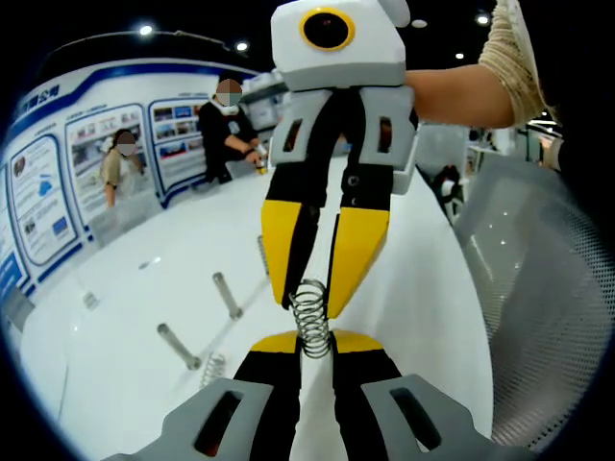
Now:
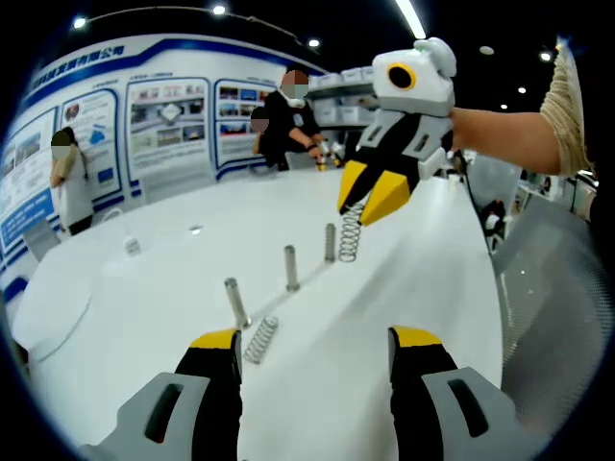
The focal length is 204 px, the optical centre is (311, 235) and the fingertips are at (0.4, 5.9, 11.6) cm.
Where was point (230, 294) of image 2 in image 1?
[166, 339]
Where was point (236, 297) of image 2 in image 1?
[174, 341]
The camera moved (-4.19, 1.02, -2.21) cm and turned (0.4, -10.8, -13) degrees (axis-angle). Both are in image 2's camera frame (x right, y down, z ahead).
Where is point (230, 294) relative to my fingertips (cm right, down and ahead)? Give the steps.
Same point in image 1: (166, 339)
Lens distortion: too large to triangulate
Depth by eye ≈ 16.8 cm
Right of the camera ≈ -7.3 cm
Down from the camera ≈ 5.3 cm
From the fingertips = (right, down, depth) − fingertips = (-7.3, 5.3, 16.8) − (0.4, 5.9, 11.6) = (-7.7, -0.6, 5.2) cm
Between the fingers? no
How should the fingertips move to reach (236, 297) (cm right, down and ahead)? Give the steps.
Same point in image 1: (174, 341)
Lens distortion: too large to triangulate
Depth by eye ≈ 17.2 cm
Right of the camera ≈ -6.8 cm
Down from the camera ≈ 5.7 cm
From the fingertips = (right, down, depth) − fingertips = (-6.8, 5.7, 17.2) − (0.4, 5.9, 11.6) = (-7.2, -0.2, 5.6) cm
Between the fingers? no
